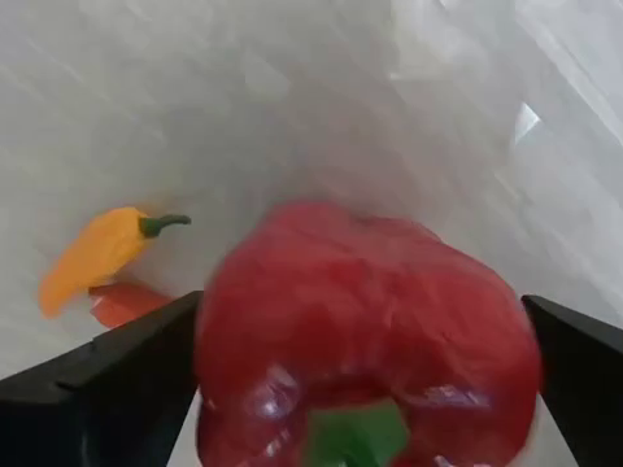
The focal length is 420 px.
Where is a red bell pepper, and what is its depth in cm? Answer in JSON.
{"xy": [366, 344], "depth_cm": 7.0}
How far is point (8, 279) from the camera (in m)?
0.142
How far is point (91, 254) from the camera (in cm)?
12.4
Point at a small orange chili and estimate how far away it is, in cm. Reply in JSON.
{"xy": [95, 257], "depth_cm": 12.3}
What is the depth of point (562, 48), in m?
0.107
